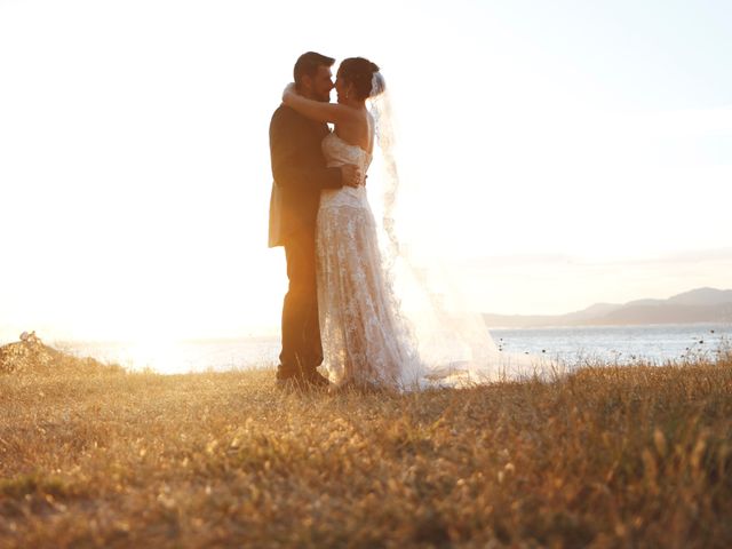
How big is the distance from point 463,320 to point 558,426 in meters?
4.57

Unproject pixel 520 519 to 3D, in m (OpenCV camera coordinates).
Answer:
(0.60, 0.95, 2.84)

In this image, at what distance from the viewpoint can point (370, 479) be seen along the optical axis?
11.4 ft

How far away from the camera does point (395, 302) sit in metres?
8.12

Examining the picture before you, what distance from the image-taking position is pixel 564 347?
1416 inches

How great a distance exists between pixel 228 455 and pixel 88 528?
121 centimetres

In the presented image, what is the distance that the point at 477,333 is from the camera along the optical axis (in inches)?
341

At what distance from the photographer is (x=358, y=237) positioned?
7.80 m

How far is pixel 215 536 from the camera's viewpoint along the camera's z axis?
9.02ft

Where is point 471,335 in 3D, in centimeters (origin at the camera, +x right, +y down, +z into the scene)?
(124, 72, 866)

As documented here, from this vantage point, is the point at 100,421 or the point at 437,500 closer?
the point at 437,500

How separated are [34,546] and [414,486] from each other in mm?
1566

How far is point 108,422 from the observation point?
19.5 feet

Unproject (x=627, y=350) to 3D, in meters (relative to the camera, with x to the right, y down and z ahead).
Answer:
(10.29, 2.99, 28.97)

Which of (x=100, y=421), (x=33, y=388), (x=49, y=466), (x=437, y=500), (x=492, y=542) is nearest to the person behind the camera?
(x=492, y=542)

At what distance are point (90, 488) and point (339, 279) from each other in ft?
14.4

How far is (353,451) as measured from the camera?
397 centimetres

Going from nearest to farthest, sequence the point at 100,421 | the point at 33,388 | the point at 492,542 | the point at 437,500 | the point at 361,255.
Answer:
the point at 492,542
the point at 437,500
the point at 100,421
the point at 361,255
the point at 33,388

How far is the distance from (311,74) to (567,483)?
18.6ft

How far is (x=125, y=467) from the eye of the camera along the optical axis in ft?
13.0

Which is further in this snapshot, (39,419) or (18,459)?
(39,419)

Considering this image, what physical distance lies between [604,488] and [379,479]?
3.35 ft

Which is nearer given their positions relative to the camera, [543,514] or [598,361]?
[543,514]
